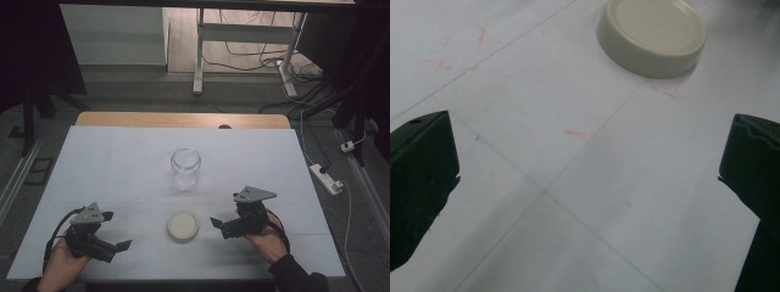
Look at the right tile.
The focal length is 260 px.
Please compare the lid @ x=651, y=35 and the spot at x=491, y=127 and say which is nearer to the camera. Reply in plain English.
The spot at x=491, y=127, I think.
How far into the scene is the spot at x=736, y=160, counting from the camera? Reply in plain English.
That's 80 millimeters.
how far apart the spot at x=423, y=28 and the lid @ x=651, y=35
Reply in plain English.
Best guess: 163 millimeters.
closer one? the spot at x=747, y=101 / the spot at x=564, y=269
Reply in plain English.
The nearer one is the spot at x=564, y=269.
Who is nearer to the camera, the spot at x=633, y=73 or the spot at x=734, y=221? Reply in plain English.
Pretty sure it's the spot at x=734, y=221.
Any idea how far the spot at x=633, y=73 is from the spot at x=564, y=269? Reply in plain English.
Just about 143 millimeters.
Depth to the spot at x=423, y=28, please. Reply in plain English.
It's 179 millimeters away.
